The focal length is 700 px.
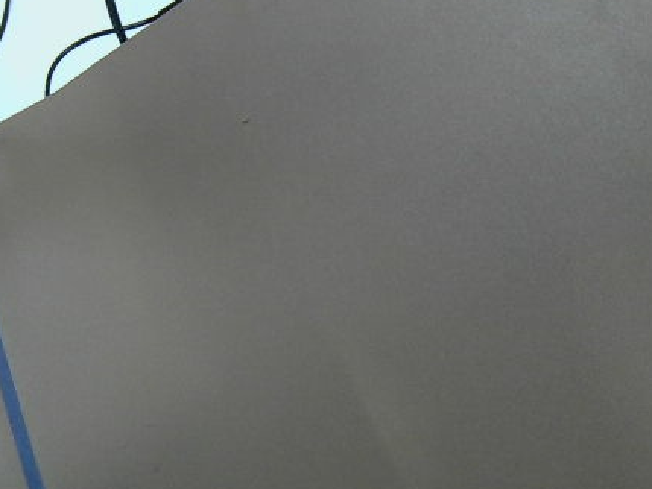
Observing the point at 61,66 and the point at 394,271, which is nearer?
the point at 394,271

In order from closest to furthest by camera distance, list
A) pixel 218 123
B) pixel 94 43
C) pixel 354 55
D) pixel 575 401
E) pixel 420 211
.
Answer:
pixel 575 401
pixel 420 211
pixel 354 55
pixel 218 123
pixel 94 43

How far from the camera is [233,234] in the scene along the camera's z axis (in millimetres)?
340

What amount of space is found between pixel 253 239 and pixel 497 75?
132 mm

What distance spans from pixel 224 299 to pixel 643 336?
183 mm

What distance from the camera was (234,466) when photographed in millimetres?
320

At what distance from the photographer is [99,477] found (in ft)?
1.139

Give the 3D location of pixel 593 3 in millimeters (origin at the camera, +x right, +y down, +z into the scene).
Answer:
(110, -99, 294)

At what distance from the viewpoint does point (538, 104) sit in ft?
0.972

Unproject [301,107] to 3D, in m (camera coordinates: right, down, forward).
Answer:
(-0.012, -0.066, 0.337)

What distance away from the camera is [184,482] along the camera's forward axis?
328 mm

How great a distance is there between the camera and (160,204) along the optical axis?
35.7 cm

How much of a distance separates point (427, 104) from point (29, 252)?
230 mm

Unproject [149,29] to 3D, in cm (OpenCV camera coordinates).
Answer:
(-9.4, -11.5, 37.6)

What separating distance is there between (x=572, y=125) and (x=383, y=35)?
0.312 feet

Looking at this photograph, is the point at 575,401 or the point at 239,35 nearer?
the point at 575,401

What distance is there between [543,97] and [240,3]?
0.521 ft

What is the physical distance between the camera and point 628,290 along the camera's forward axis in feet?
0.897

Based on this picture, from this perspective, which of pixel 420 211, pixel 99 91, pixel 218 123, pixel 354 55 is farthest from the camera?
pixel 99 91

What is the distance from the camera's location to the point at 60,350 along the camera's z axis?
367 mm

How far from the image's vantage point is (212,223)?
34.5 centimetres

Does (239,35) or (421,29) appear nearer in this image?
(421,29)

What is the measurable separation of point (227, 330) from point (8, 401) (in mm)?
140
